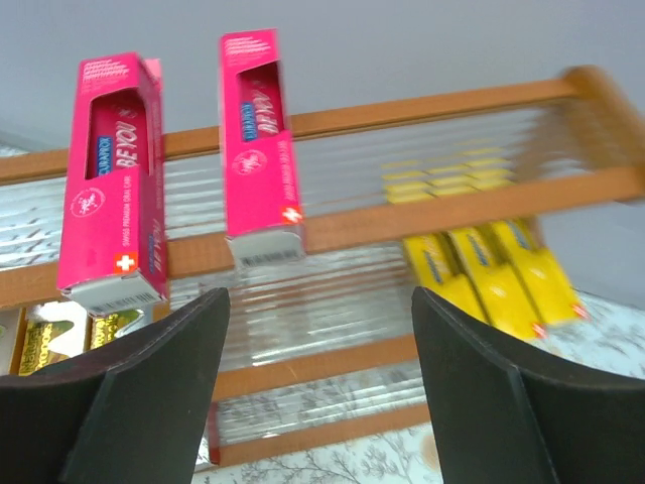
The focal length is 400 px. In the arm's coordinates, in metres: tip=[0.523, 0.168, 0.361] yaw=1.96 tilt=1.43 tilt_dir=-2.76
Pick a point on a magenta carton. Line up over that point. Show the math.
Magenta carton: at (113, 242)
Spot straight below the gripper: (324, 423)
Offset right in the image ≈ -0.090 m
Offset up in the image ≈ 0.030 m
Image right, in the arm's axes = (cos(yaw), sin(yaw)) = (cos(1.96), sin(1.96)) = (-0.379, 0.925)
Image up, in the arm's axes = (-sin(yaw), cos(yaw)) = (-0.925, -0.379)
Move = offset right × image right + offset up × image up = -0.090 × (-0.379, 0.925) + 0.030 × (-0.925, -0.379) = (0.006, -0.095) m
New position = tip + move = (0.523, 0.168) + (0.006, -0.095) = (0.529, 0.073) m
Distance to move = √(0.006² + (-0.095)²) = 0.095 m
Lined up to begin with (within 0.02 m)? 0.095 ≥ 0.02, so no
